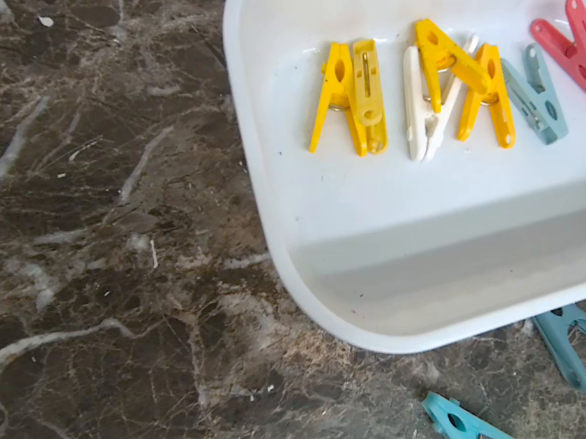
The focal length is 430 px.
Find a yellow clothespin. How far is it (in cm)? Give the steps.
Position in the image: (443, 55)
Opposite edges: (423, 68), (471, 56)
Span in the image = √((471 - 423)² + (68 - 56)²) = 49 px
Real span ≈ 2.5 cm
Depth = focal length × real span / span in the image = 430 × 2.5 / 49 = 21.9 cm
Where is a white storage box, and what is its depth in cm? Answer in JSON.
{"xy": [418, 253], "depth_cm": 22.3}
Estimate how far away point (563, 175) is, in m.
0.251
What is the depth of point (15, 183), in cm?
19.1
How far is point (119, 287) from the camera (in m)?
0.193
